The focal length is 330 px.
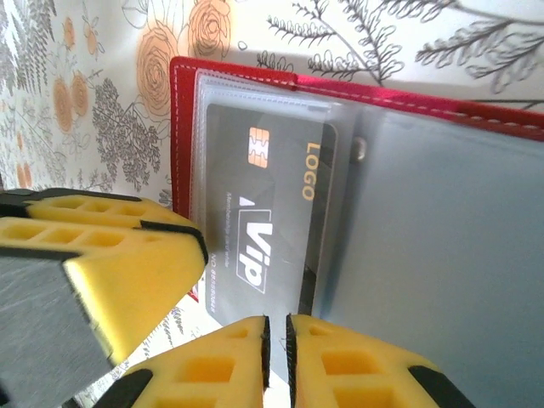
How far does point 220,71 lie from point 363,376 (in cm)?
9.7

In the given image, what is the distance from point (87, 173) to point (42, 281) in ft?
0.572

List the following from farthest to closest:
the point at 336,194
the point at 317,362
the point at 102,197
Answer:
the point at 102,197, the point at 336,194, the point at 317,362

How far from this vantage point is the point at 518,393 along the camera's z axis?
7.1 cm

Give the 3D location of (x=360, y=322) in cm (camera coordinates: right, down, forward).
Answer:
(2.4, 3.3, 9.2)

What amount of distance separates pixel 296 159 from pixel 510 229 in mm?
51

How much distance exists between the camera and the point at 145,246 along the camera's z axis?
3.97 inches

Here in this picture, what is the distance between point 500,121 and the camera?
2.57 inches

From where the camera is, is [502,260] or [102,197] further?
[102,197]

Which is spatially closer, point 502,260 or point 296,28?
point 502,260

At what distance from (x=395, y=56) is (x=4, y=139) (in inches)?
20.67

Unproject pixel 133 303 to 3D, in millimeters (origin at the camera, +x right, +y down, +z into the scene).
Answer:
(-41, 29, 97)

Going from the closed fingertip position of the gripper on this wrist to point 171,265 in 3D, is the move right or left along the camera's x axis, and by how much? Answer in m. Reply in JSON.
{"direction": "left", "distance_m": 0.034}

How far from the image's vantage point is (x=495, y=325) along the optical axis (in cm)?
7.0

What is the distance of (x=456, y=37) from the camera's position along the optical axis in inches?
2.75

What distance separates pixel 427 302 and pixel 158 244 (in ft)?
0.254

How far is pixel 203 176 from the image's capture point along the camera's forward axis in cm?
12.3

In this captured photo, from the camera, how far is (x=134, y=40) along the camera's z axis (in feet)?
0.529

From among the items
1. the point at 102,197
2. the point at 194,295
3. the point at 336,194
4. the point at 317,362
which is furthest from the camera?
the point at 194,295

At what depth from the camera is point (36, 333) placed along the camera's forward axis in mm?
90

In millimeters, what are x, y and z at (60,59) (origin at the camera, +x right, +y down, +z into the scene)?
(-155, -104, 238)

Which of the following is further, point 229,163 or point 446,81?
point 229,163

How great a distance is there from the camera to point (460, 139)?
6.9 cm

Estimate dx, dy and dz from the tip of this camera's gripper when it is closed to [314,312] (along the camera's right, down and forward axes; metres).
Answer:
(0.011, -0.003, 0.007)

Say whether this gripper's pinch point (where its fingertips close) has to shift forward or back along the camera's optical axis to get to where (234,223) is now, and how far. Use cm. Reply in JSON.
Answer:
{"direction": "forward", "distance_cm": 2.2}

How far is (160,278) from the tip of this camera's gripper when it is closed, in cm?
4.0
